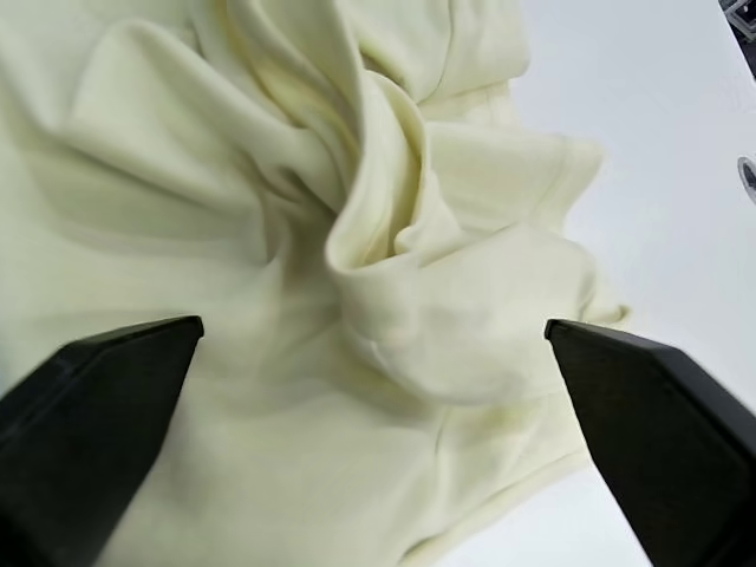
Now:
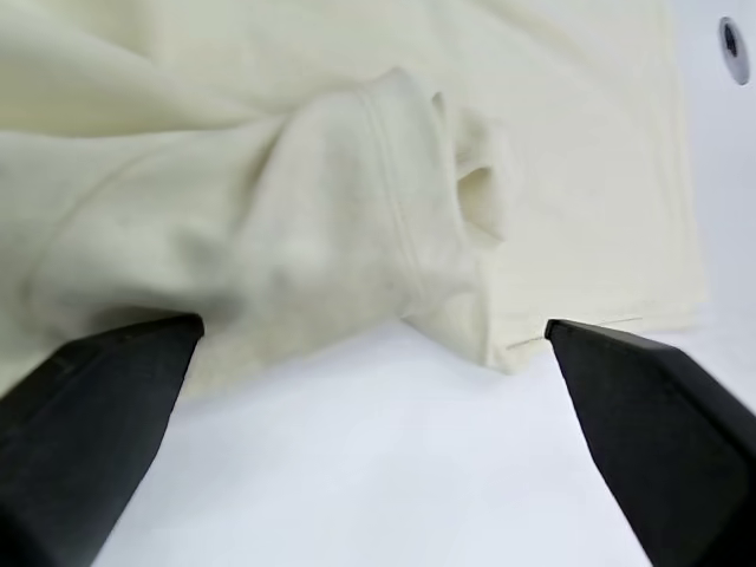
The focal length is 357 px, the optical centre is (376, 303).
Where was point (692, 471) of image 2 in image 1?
on the gripper
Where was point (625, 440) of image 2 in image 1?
on the gripper
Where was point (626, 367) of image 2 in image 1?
on the gripper
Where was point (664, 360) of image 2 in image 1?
on the gripper
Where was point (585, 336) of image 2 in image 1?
on the gripper
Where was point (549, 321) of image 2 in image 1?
on the gripper
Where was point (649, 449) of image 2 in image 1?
on the gripper
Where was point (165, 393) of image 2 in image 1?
on the gripper
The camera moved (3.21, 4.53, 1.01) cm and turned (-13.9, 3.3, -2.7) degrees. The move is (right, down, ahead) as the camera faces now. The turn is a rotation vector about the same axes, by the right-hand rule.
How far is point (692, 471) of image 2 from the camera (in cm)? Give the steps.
In image 1: it moves with the camera, so can't triangulate
Estimated depth: about 5.3 cm
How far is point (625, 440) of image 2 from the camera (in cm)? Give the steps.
In image 1: it moves with the camera, so can't triangulate
Estimated depth: about 6.9 cm
